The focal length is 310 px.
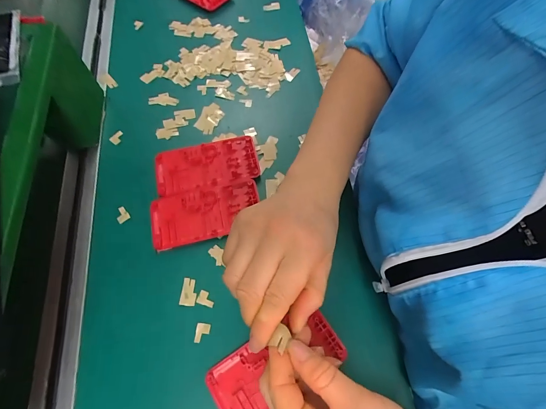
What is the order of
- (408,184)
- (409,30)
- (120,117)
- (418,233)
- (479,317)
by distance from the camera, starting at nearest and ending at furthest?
(479,317), (418,233), (408,184), (409,30), (120,117)

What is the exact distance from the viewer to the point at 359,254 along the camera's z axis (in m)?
0.327

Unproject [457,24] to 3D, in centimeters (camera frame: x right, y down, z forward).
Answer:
(12.1, -11.9, 20.4)

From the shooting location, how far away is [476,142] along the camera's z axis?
7.84 inches

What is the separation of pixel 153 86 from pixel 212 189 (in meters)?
0.194

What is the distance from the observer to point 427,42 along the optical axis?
0.730 ft

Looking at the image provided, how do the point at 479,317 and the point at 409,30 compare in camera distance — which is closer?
the point at 479,317

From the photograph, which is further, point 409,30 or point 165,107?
point 165,107

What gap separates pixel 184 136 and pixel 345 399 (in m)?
0.346

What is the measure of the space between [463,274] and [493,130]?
0.090m

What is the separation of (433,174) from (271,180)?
0.195m

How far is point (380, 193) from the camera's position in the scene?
0.877 feet

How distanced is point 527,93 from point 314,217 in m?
0.144

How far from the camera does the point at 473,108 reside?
20.3 centimetres

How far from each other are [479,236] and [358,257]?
15.6 cm

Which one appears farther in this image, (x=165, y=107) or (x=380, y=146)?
(x=165, y=107)

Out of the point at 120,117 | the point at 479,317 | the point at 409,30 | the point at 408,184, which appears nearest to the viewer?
the point at 479,317

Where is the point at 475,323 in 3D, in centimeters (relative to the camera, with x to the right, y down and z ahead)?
(12.5, 7.4, 19.2)

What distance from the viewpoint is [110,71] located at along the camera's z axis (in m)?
0.457

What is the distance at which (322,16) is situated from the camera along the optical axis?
2.576 feet

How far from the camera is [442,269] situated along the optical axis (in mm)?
196

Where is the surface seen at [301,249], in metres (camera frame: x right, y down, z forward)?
(0.018, 0.029, 0.198)

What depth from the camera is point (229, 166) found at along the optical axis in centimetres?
38.3
